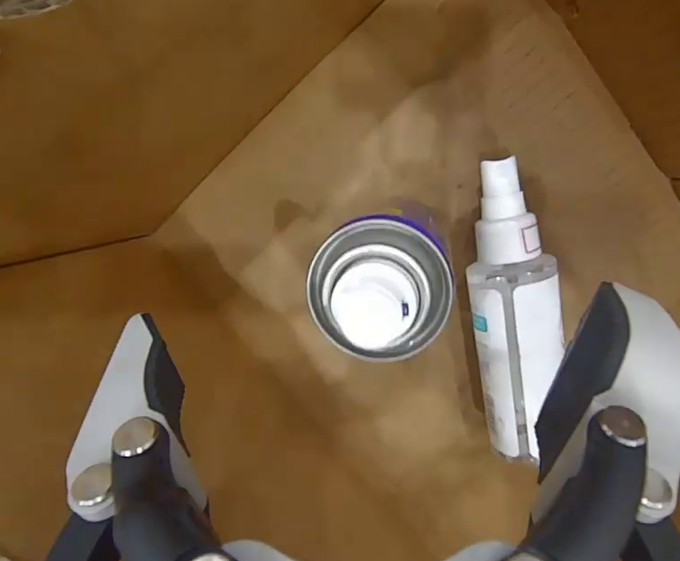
What distance separates point (225, 12) from point (217, 308)?
1) 11 inches
2) 6 inches
2
What distance separates point (339, 113) from point (625, 109)?
1) 5 inches
2) 10 inches
1
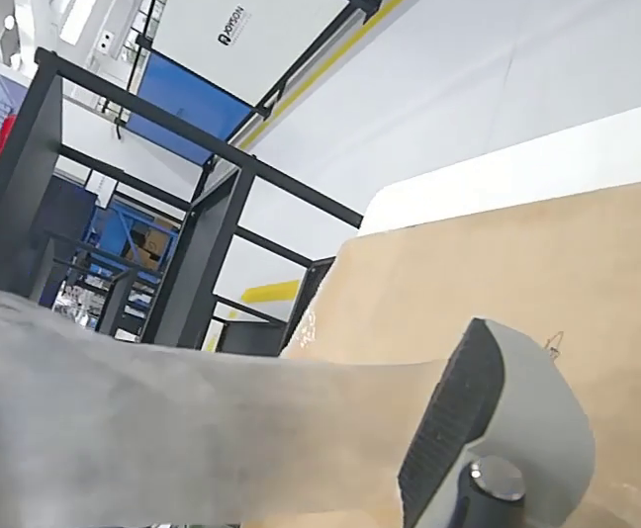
What distance separates point (569, 145) from point (559, 199)? No need to be exact.
1 inch
What distance separates point (366, 244) from point (392, 341)?
1) 2 inches
2) 4 inches
2
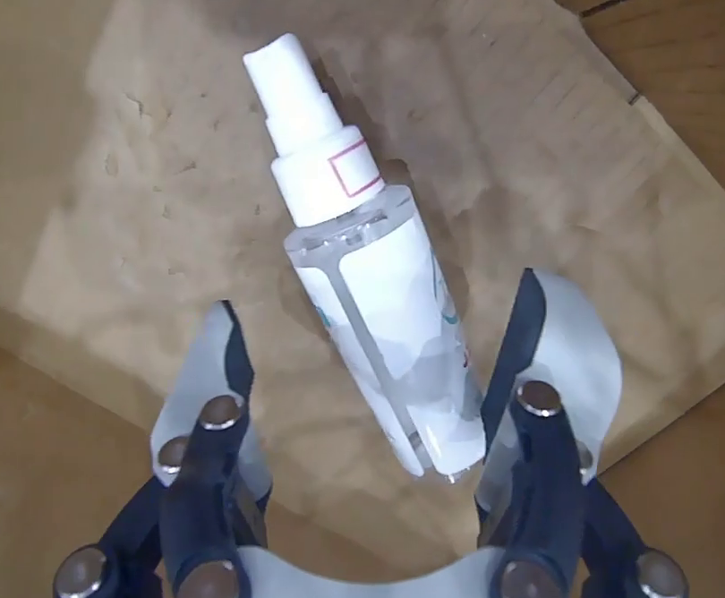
What distance separates point (537, 249) from point (111, 225)?
1) 6 inches
2) 26 inches
3) 12 inches
1
What distance separates point (314, 270) from point (517, 417)?
1) 14 inches
2) 2 inches
3) 4 inches
4) 8 inches
2
